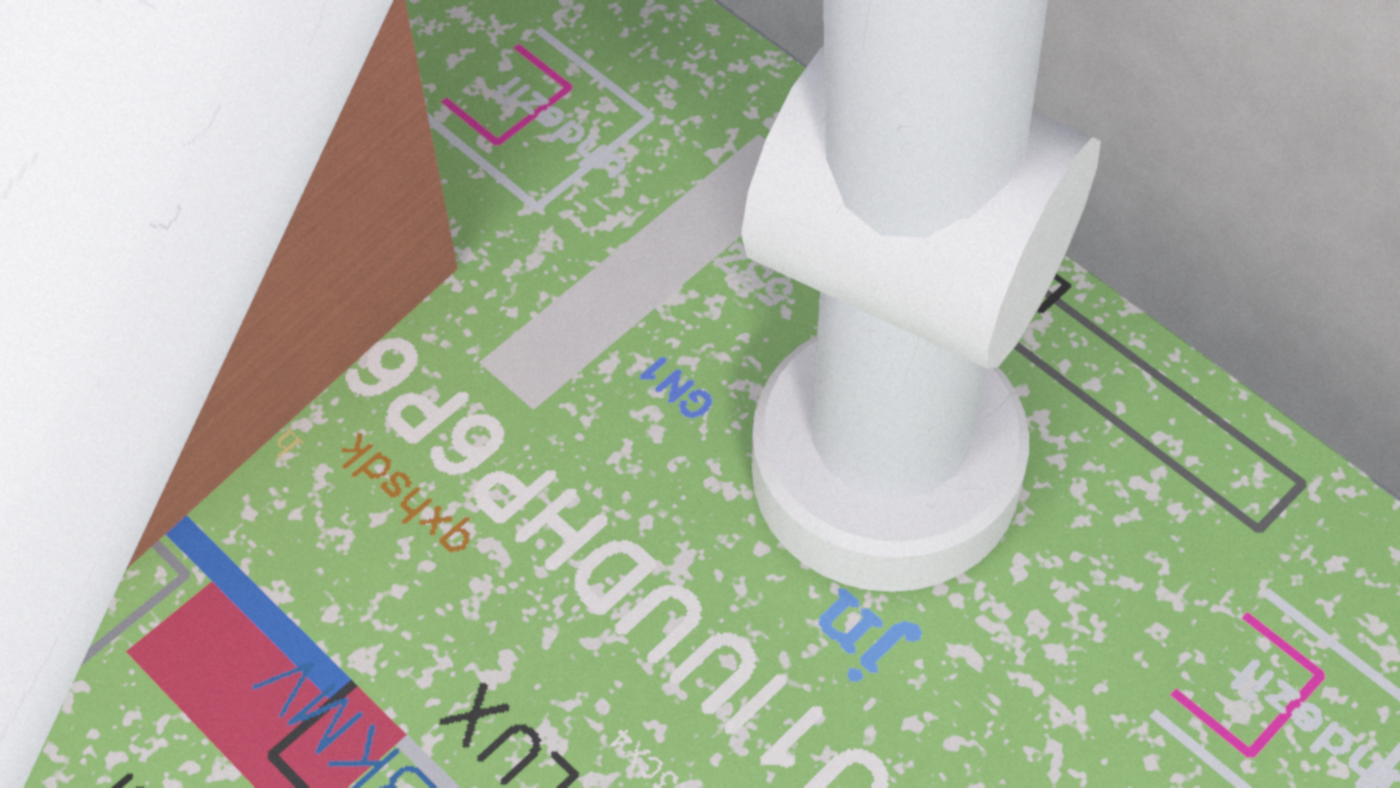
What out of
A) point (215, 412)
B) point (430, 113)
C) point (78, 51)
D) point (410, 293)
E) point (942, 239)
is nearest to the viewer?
point (78, 51)

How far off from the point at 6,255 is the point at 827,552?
22.36 inches

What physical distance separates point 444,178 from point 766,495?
8.18 inches

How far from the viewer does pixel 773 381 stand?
0.752 meters

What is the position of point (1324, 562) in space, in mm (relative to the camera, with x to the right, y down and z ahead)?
(226, 61, 748)

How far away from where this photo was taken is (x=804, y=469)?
0.731 meters

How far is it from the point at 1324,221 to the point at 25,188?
113.1 cm

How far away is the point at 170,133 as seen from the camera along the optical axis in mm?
179

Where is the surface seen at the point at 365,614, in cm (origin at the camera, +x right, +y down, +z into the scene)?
(-12.0, 7.9, 74.2)

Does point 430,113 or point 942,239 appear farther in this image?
point 430,113

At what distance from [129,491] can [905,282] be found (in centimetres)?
42.3

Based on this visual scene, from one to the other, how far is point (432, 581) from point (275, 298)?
116 mm

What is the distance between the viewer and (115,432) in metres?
0.185

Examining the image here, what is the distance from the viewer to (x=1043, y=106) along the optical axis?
4.427 ft

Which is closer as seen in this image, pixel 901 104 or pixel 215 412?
pixel 901 104

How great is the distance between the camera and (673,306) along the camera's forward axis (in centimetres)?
81.0

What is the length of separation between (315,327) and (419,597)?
10.7cm

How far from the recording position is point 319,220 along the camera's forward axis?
0.723 metres

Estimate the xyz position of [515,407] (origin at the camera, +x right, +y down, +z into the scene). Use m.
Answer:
(-0.070, 0.005, 0.787)

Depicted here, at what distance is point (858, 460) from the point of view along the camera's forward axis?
2.321ft

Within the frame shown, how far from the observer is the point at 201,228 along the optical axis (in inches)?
7.30

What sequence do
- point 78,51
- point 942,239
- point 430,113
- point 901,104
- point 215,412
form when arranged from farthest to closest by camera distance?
point 430,113
point 215,412
point 942,239
point 901,104
point 78,51

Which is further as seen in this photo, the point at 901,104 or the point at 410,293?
the point at 410,293
